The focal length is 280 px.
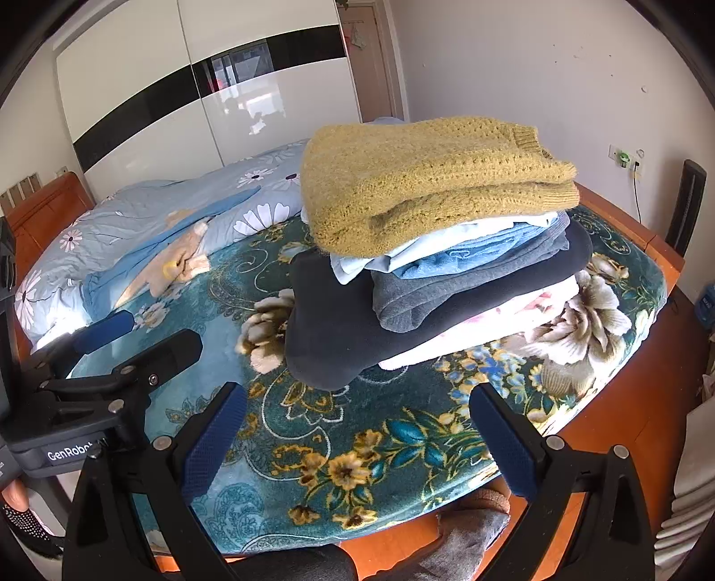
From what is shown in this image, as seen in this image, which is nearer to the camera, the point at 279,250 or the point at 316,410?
the point at 316,410

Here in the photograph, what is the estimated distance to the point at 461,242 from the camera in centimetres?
22.5

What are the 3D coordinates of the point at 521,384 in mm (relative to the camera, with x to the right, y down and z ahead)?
(190, 89, 266)

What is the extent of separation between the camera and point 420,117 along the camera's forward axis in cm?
269.3

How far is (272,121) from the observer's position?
1503 millimetres

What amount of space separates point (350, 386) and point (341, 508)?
14.0 centimetres

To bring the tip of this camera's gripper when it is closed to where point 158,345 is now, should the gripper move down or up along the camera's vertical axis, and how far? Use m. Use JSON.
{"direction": "up", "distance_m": 0.018}

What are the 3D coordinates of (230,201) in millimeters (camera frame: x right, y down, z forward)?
(-393, -331, 744)

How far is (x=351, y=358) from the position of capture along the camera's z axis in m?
0.27

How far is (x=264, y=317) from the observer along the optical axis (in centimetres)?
41.8

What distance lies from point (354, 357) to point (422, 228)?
14.2cm

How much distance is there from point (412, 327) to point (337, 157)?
16.0 centimetres

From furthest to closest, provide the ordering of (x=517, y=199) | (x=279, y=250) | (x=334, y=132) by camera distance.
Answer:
1. (x=279, y=250)
2. (x=334, y=132)
3. (x=517, y=199)

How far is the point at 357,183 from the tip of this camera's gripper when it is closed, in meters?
0.12

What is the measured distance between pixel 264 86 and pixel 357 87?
6.464 ft

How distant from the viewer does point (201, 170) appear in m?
1.51

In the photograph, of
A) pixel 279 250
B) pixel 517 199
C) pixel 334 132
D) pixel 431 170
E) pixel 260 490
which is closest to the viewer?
pixel 431 170

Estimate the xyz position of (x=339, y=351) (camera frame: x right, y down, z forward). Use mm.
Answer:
(-17, 44, 268)

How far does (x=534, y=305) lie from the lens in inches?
11.72

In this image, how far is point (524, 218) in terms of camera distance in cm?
21.2

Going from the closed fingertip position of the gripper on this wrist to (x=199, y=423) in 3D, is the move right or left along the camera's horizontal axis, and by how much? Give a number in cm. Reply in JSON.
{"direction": "left", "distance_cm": 5.7}

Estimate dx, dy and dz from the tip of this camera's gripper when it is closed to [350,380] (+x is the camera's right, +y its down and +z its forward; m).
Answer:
(-0.008, 0.040, 0.155)

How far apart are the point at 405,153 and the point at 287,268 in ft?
1.20

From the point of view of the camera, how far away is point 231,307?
1.510ft

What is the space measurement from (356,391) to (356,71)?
12.281 feet

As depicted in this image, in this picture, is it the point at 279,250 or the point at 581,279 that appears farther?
the point at 279,250

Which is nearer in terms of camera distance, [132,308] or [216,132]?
[132,308]
